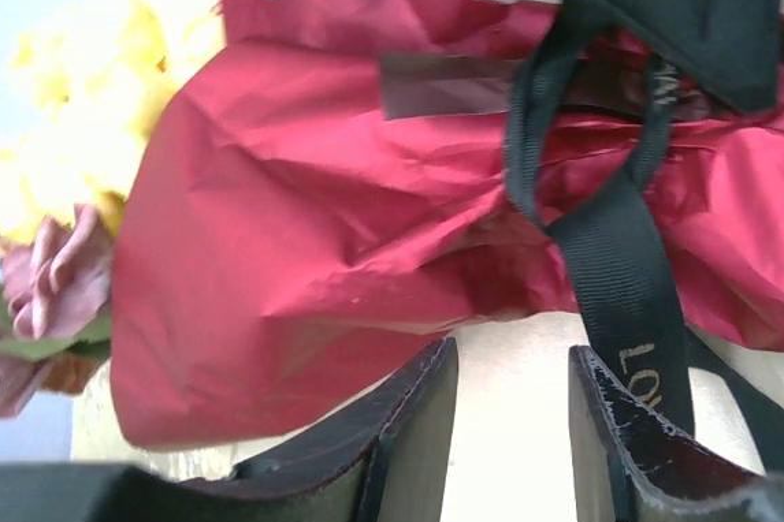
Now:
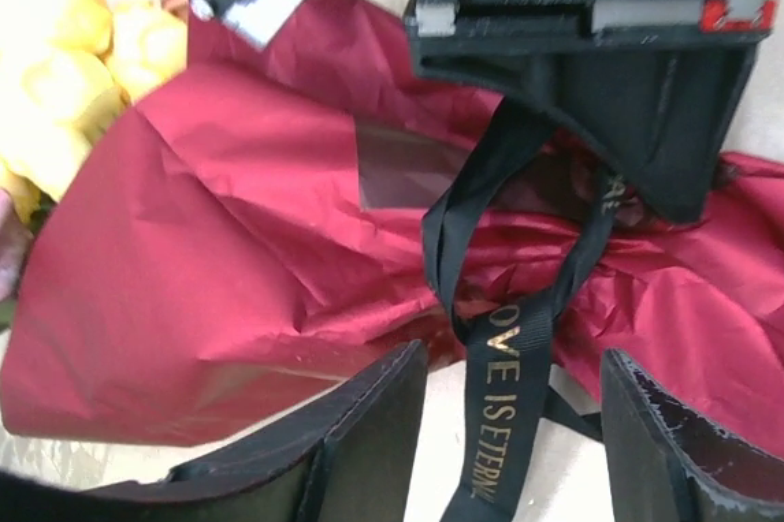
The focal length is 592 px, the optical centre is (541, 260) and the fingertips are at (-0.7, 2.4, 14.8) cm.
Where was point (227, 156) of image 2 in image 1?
[267, 120]
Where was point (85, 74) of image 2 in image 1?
[141, 78]
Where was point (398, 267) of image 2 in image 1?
[447, 198]
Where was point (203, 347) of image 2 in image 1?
[263, 303]
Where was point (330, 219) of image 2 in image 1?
[373, 163]
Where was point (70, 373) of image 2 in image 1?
[162, 366]
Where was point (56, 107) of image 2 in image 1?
[120, 113]
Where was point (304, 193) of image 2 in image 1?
[344, 141]
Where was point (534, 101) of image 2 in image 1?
out of view
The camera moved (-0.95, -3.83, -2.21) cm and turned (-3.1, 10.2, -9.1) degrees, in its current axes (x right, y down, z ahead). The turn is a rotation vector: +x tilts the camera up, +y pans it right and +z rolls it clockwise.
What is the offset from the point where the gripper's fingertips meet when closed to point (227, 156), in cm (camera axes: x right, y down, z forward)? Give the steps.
Match in image 1: (267, 120)
Lens distortion: small
Corrected for the turn = (267, 120) rotated by (3.1, -10.2, 9.1) degrees = (153, 13)
Shift in y = 13 − 156 = -143 px
Pixels from centre = 13 − 260 = -247 px
Depth = (focal length × move down − pixels from centre × move ahead) ÷ shift = (592 × (-3.83) − (-247) × (-2.21)) ÷ (-143) = (-2267.36 − 545.87) ÷ (-143) = -2813.23 ÷ (-143) = 19.7 cm
Right of the camera = (x − centre x) × depth ÷ focal length = (227 − 541) × 19.7 ÷ 592 = -10.4 cm
Down from the camera = (y − centre y) × depth ÷ focal length = (156 − 260) × 19.7 ÷ 592 = -3.5 cm
Offset = (right, down, depth) − fingertips = (-10.4, -3.5, 19.7) − (-0.7, 2.4, 14.8) = (-9.7, -5.9, 4.9) cm
Between the fingers? no
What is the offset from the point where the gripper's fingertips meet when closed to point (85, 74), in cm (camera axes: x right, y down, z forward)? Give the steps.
Match in image 1: (141, 78)
Lens distortion: small
Corrected for the turn = (141, 78) rotated by (3.1, -10.2, 9.1) degrees = (-2, -70)
Shift in y = -70 − 74 = -144 px
Pixels from centre = -70 − 260 = -330 px
Depth = (focal length × move down − pixels from centre × move ahead) ÷ shift = (592 × (-3.83) − (-330) × (-2.21)) ÷ (-144) = (-2267.36 − 729.3) ÷ (-144) = -2996.66 ÷ (-144) = 20.8 cm
Right of the camera ≈ -16.2 cm
Down from the camera ≈ -6.6 cm
Offset = (right, down, depth) − fingertips = (-16.2, -6.6, 20.8) − (-0.7, 2.4, 14.8) = (-15.5, -9.0, 6.0) cm
Between the fingers? no
